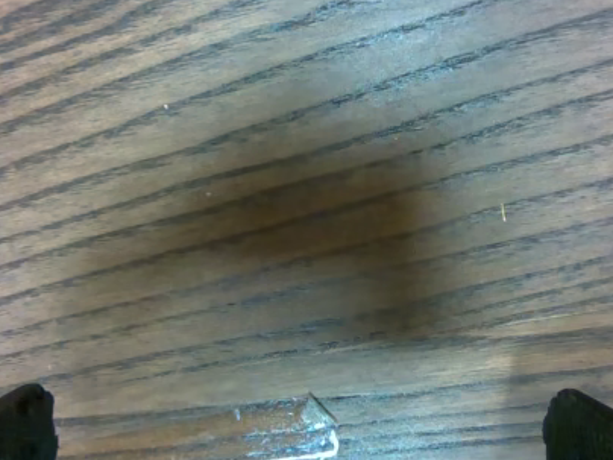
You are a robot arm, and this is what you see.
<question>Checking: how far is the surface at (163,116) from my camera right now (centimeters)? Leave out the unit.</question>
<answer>11.3</answer>
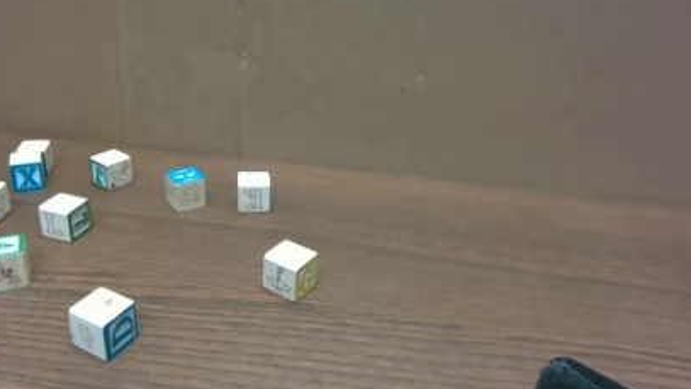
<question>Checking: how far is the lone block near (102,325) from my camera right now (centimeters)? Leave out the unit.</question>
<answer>32.1</answer>
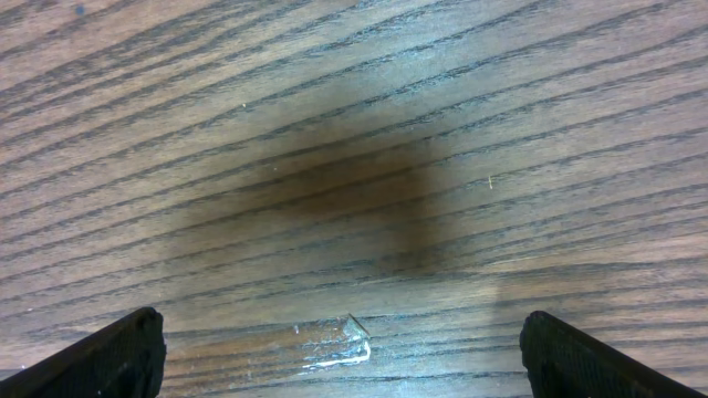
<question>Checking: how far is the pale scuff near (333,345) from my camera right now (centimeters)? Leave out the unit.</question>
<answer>12.1</answer>
